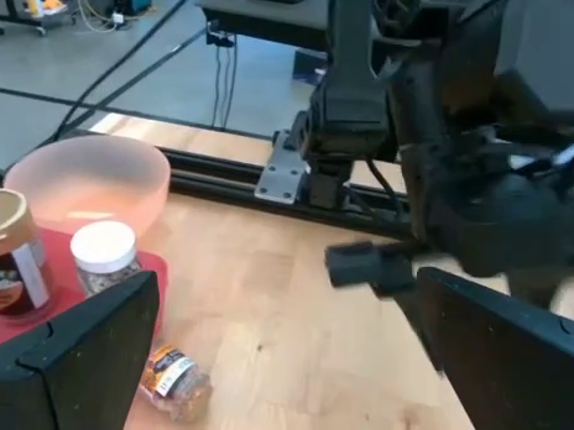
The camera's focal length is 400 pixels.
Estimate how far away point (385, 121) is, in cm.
38.4
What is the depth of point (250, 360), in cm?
34.4
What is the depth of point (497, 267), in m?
0.193
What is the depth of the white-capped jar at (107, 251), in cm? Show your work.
Actual span ≈ 4.3 cm
Opposite edges: (77, 265), (135, 240)
Span in pixels = sqrt((135 - 77)^2 + (265 - 240)^2) = 63 px
Depth = focal length * actual span / span in pixels = 400 * 4.3 / 63 = 27.3 cm
